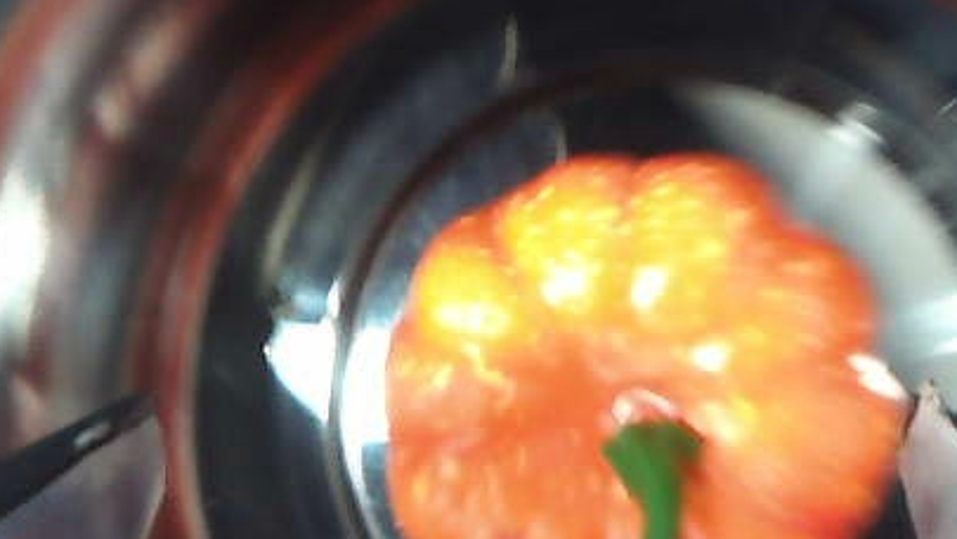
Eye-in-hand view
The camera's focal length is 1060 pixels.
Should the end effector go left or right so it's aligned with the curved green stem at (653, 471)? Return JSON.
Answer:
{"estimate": "right"}
